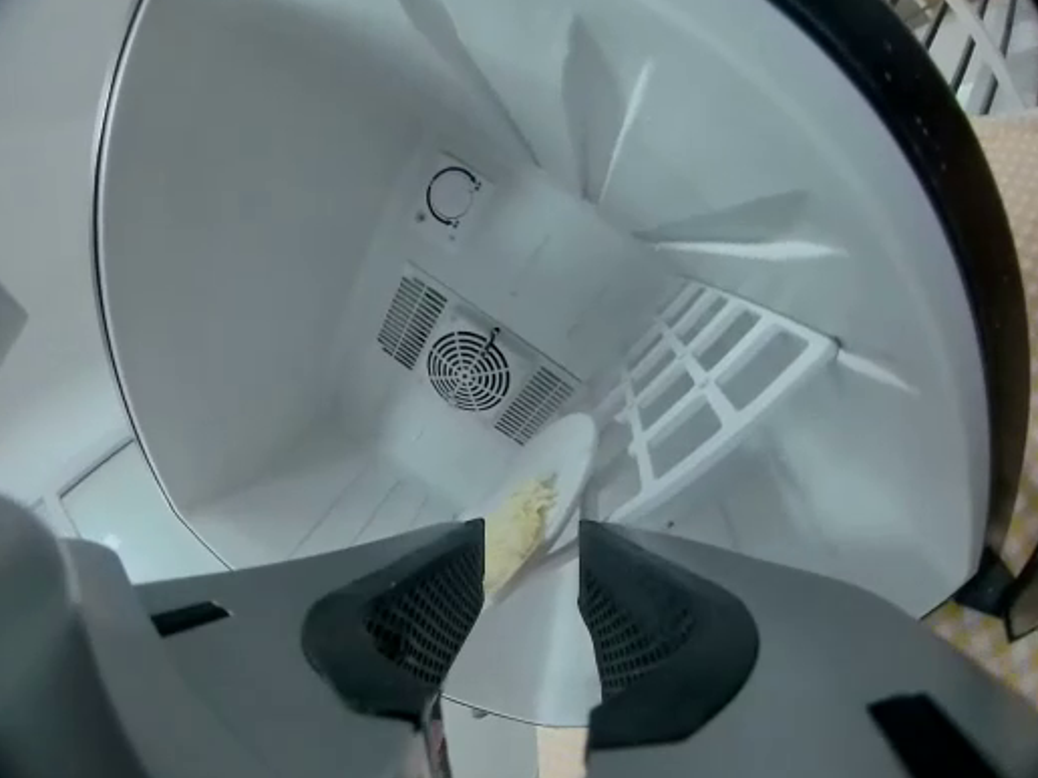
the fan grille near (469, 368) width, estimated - 8.1 cm
